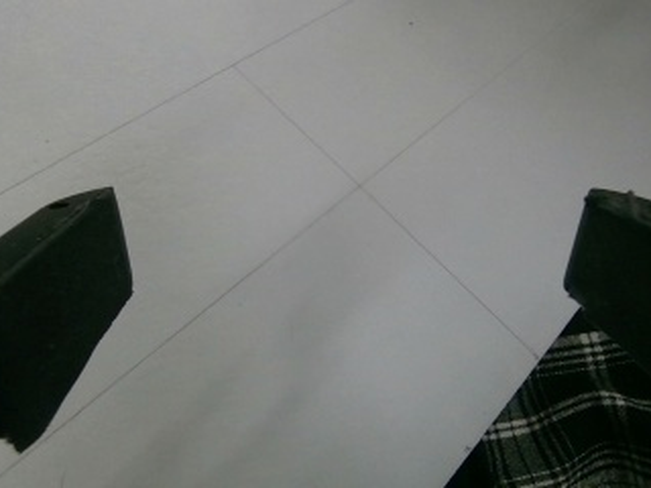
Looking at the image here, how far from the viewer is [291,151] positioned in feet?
0.689

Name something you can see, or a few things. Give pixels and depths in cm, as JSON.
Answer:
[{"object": "plaid sleeve", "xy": [599, 436], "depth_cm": 22.4}]

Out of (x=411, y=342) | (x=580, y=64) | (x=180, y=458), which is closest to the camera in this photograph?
(x=180, y=458)

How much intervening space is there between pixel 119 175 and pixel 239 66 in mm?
85

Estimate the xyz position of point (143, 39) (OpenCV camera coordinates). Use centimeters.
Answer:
(-9.3, -10.5, 22.4)

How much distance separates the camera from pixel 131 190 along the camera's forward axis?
0.189 m

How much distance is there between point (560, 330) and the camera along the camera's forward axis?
19.4 centimetres

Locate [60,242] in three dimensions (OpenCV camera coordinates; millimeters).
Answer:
(-41, 0, 67)

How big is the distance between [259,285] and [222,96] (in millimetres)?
100

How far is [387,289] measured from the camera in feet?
0.619

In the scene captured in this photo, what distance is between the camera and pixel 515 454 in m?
0.233

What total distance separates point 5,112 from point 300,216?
0.460 ft

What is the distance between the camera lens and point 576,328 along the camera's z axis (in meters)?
0.221

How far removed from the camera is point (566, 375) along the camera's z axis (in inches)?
9.16

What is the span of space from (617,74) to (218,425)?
0.973ft

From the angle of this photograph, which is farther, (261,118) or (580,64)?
(580,64)

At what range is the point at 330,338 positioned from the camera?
0.176 meters

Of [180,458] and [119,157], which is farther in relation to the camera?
[119,157]
